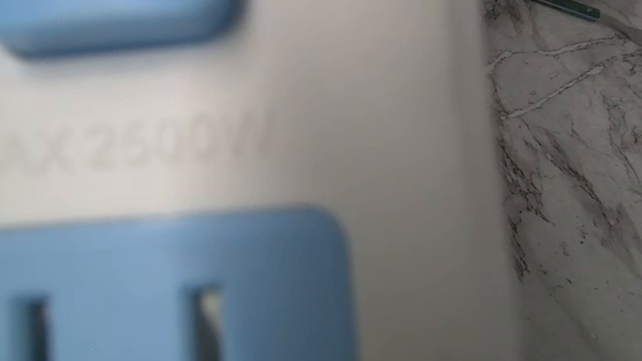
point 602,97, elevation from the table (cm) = 0.0
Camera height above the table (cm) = 29.1
